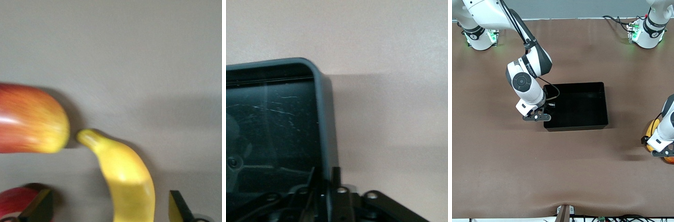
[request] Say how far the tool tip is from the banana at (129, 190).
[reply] 1.8 cm
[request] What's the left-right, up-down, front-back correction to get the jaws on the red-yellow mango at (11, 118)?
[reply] 7.8 cm left, then 6.8 cm up, then 0.2 cm back
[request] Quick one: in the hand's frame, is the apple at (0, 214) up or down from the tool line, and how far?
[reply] 1.0 cm down
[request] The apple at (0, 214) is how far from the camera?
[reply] 16.3 cm
